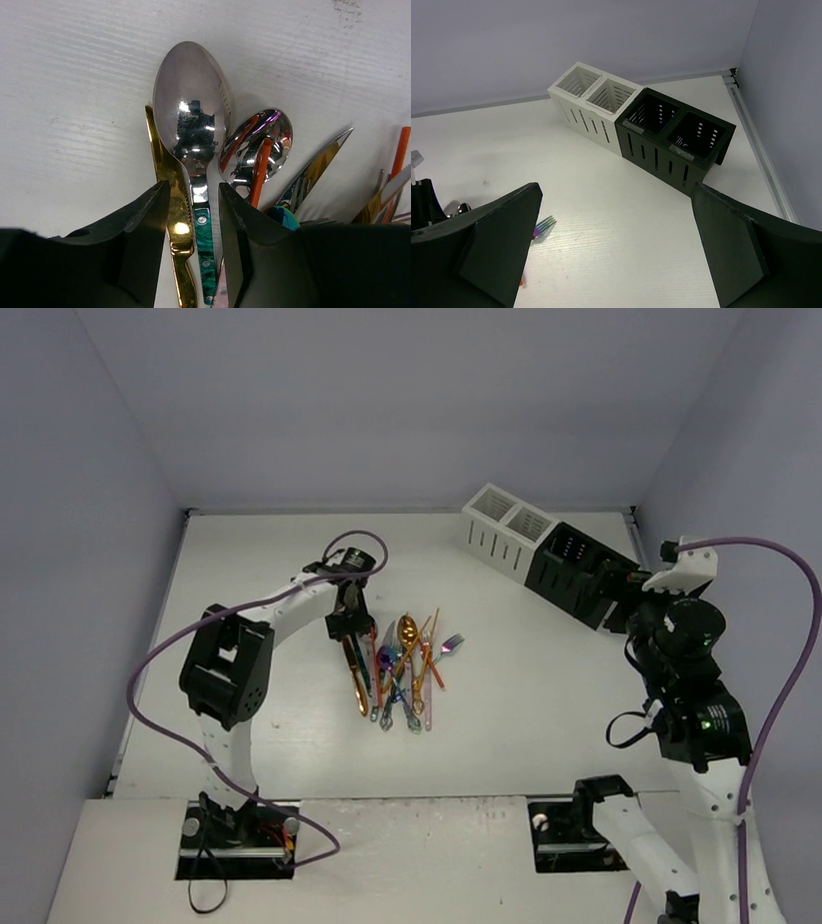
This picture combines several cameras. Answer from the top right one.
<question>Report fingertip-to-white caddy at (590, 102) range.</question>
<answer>0.384 metres</answer>
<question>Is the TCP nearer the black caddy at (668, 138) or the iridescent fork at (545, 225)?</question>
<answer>the black caddy</answer>
